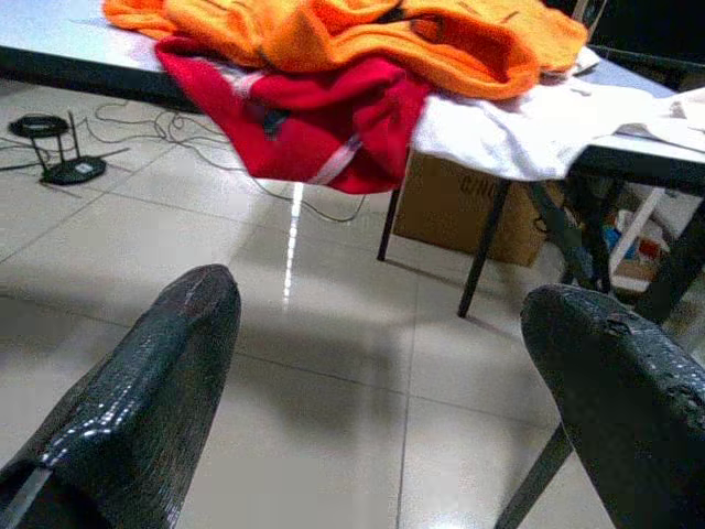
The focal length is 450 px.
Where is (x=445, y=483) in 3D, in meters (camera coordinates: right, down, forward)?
(0.179, 0.424, 0.847)

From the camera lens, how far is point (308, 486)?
0.80 m

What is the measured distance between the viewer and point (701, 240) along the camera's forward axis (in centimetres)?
42.5

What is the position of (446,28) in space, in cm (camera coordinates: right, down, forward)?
(7.3, -17.9, 34.0)

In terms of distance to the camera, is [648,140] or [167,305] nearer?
[167,305]

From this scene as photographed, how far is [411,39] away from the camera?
0.32m

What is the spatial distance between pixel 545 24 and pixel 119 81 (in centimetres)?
49.3

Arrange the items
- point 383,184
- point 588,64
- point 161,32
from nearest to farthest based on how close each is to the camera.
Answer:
point 383,184 < point 161,32 < point 588,64

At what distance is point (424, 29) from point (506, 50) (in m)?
0.07

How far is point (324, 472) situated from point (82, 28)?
76.3cm

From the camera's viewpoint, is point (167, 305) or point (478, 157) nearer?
point (167, 305)

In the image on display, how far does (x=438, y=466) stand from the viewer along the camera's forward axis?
2.865 feet

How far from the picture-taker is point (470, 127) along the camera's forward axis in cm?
32.0

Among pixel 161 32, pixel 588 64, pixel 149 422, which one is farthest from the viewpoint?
pixel 588 64

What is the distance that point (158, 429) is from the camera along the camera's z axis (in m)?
0.06

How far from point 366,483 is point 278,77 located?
75.4cm

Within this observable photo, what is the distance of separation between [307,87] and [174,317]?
255 millimetres

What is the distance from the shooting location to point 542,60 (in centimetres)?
40.5

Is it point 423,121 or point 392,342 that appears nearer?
point 423,121

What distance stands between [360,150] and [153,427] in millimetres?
264

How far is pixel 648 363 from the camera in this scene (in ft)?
0.22

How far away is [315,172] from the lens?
0.31m

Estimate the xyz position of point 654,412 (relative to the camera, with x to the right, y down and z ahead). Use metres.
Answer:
(0.043, 0.022, 0.063)
